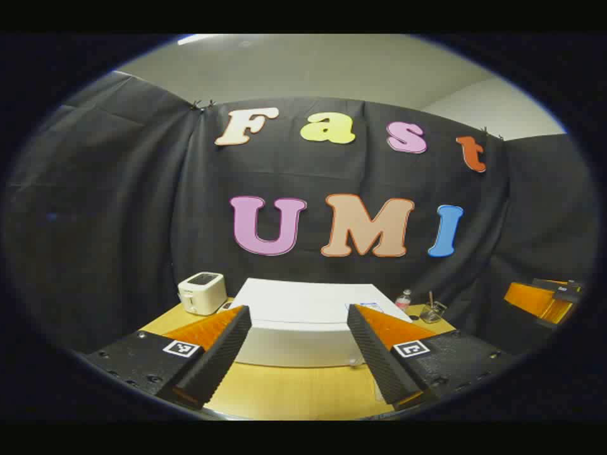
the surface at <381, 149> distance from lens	74 centimetres
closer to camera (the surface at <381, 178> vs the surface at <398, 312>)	the surface at <398, 312>
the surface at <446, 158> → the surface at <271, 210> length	79 centimetres
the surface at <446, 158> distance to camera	66 centimetres
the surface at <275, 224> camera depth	77 centimetres
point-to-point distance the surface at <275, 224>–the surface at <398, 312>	55 centimetres
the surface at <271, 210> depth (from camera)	76 centimetres
